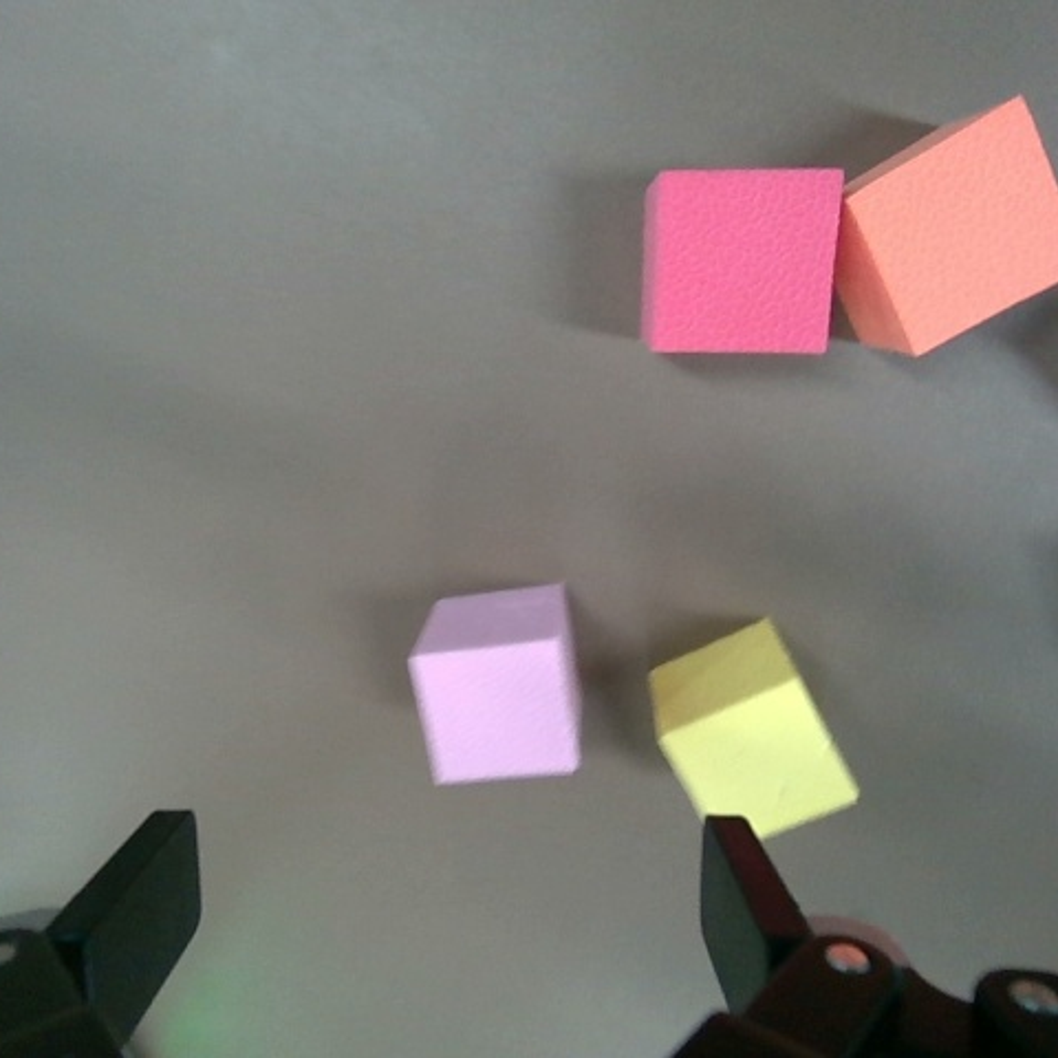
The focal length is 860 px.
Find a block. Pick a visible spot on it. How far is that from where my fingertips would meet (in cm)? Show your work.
Where the fingertips would meet: at (449, 861), depth ≈ 16.4 cm
Block: at (959, 230), depth ≈ 28.0 cm
Forward = object depth − fingertip depth = 28.0 − 16.4 = 11.6 cm
Right of the fingertips ≈ 16.2 cm
Down from the fingertips ≈ -16.4 cm
Straight-line distance = √(forward² + right² + down²) = √(11.6² + 16.2² + (-16.4)²) = 25.8 cm
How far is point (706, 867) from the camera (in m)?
0.15
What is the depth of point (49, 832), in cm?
46.7
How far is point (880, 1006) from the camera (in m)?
0.10
